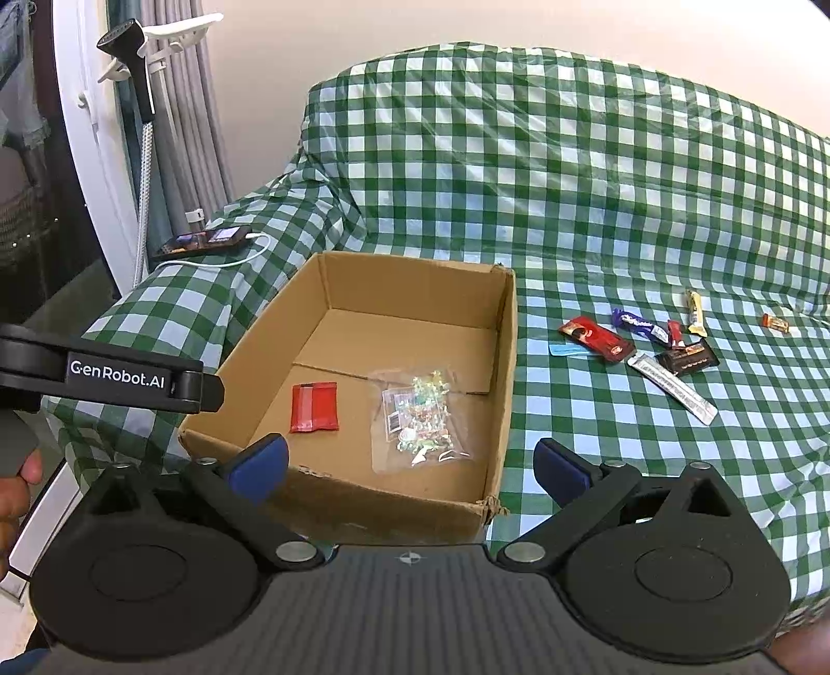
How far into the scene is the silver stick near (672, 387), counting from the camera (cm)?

47.7 centimetres.

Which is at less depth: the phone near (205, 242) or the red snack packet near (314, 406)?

The red snack packet.

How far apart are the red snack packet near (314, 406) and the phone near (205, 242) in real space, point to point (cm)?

31.4 centimetres.

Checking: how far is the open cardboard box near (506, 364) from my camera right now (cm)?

39.3 centimetres.

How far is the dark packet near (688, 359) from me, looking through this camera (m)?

0.507 metres.

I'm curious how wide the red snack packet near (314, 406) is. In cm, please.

5.5 centimetres.

